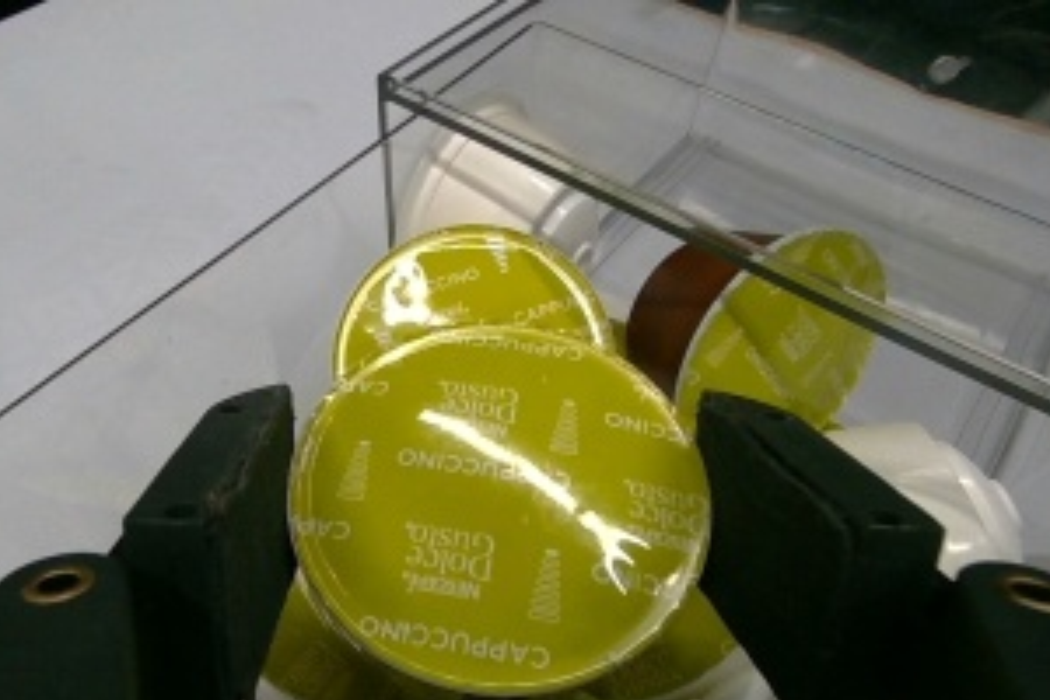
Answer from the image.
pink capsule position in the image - not in the image
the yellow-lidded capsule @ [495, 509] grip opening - 1.9in
